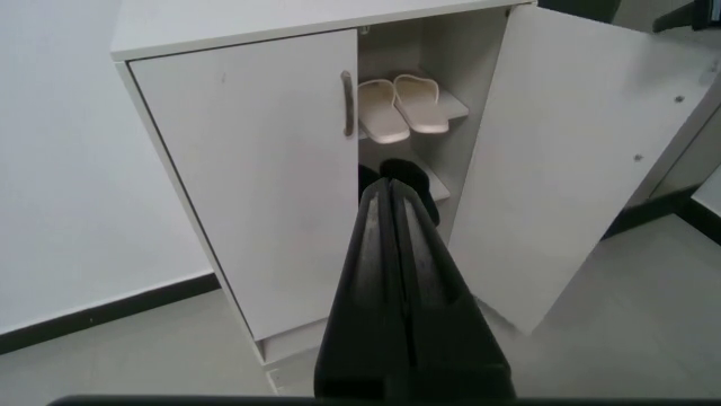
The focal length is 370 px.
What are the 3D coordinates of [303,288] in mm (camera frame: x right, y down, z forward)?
(-103, 156, 697)

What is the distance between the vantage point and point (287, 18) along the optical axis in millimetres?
391

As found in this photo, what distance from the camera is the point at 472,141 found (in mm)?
695

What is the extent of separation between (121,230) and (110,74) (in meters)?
0.343

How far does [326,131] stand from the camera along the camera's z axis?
48.5 cm

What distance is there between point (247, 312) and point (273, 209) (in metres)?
0.248

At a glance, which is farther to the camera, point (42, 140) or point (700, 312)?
point (700, 312)

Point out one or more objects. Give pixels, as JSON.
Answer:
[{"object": "black slippers", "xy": [411, 179]}]

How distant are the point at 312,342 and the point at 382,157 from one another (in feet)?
1.515

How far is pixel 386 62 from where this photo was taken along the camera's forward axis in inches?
29.79

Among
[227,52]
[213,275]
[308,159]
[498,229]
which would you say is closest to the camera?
[227,52]

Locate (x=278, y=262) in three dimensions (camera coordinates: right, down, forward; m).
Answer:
(-0.133, 0.096, 0.619)

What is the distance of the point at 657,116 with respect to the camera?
0.455 m

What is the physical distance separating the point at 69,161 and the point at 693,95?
0.924 metres

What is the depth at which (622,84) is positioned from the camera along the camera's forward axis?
18.45 inches

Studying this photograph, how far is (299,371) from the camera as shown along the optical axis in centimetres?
86.1

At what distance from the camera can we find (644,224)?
46.60 inches

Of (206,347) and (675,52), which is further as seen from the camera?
(206,347)
